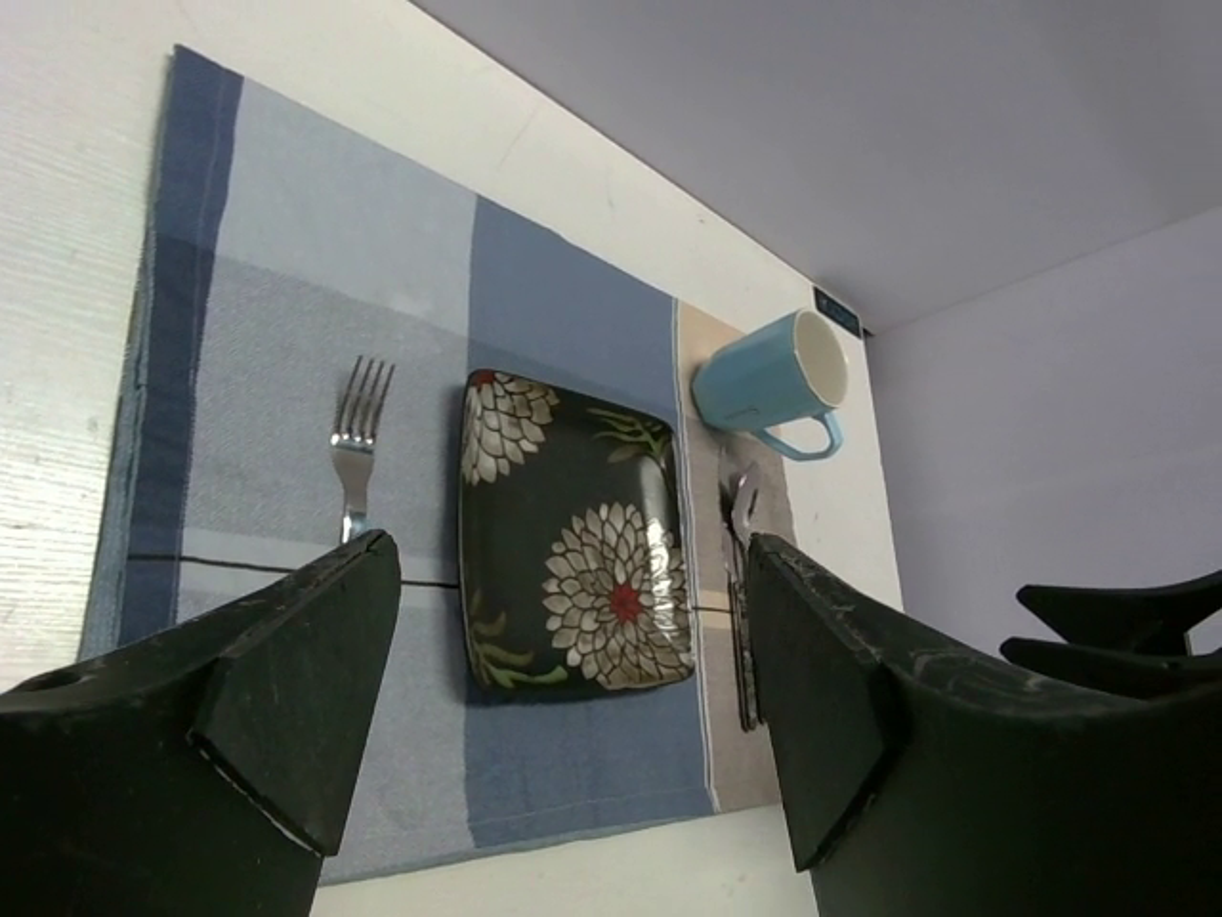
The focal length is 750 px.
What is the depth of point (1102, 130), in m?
0.65
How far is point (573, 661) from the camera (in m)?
0.46
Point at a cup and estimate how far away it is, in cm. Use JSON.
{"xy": [783, 373], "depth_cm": 56.8}
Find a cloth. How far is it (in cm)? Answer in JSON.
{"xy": [308, 249], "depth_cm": 41.5}
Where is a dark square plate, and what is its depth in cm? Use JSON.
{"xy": [569, 533], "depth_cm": 49.6}
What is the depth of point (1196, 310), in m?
0.74
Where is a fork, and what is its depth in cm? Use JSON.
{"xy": [354, 434], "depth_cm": 40.8}
